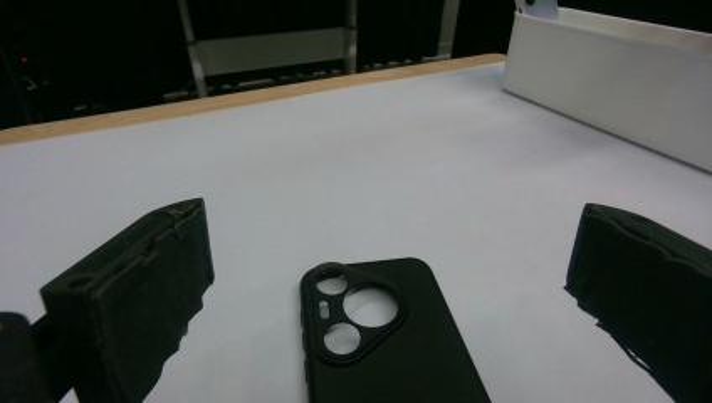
Compute the depth of point (296, 296) in camera coordinates.
Answer: The camera is separated from point (296, 296) by 8.2 in.
Please tell me the depth of point (383, 319) as seen from the camera.
Answer: Along the camera's viewing axis, point (383, 319) is 7.5 in out.
Am I right that point (247, 222) is closer to the camera than point (64, 71), or not?
Answer: Yes
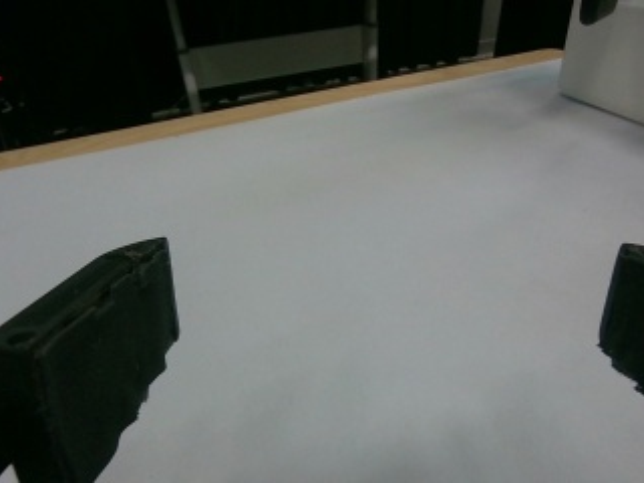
Compute the depth of point (560, 232) in camera coordinates.
Answer: The camera is separated from point (560, 232) by 10.5 in.
Please tell me the depth of point (357, 270) as seen from the camera.
Answer: Along the camera's viewing axis, point (357, 270) is 9.8 in out.
Am I right that point (238, 238) is closer to the camera than point (343, 316), or not?
Answer: No
